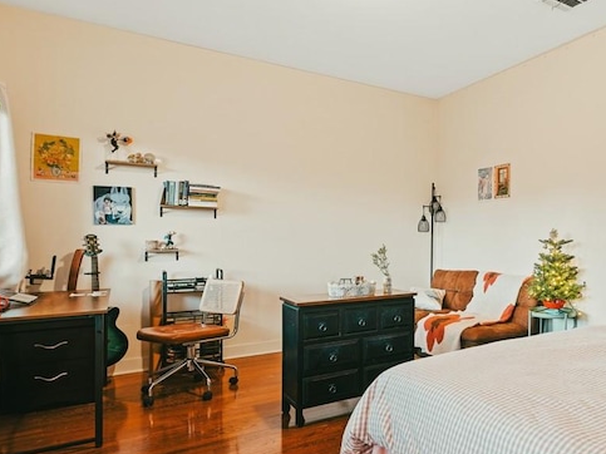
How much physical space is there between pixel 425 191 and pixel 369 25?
2.44 m

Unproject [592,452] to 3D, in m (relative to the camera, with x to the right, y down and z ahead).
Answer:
(0.74, 0.58, 1.09)

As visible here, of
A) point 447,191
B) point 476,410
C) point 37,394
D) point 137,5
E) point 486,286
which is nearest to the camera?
point 476,410

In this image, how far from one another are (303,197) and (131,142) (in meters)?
1.77

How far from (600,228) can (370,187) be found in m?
2.32

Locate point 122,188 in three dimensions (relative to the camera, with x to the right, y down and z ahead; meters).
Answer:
(-1.59, -0.34, 3.82)

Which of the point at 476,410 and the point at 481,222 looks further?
the point at 481,222

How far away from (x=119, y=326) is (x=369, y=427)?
2750mm

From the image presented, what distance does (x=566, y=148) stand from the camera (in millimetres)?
3855

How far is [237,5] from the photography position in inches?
130

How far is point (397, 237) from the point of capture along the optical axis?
5.18 metres

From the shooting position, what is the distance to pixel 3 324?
2292mm

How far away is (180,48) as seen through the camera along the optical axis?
4.04 metres

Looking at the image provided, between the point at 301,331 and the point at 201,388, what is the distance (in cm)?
124

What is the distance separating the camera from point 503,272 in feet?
14.7

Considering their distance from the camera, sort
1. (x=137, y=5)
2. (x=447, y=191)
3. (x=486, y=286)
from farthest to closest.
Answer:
(x=447, y=191)
(x=486, y=286)
(x=137, y=5)

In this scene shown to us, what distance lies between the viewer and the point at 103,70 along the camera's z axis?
3.75 m

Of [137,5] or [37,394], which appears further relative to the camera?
[137,5]

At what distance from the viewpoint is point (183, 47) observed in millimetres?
4051

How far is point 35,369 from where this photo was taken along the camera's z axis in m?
2.48

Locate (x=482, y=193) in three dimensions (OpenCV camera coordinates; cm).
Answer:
(204, -38, 477)

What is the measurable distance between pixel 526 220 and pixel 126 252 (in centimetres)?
385

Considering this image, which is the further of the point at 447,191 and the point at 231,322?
the point at 447,191
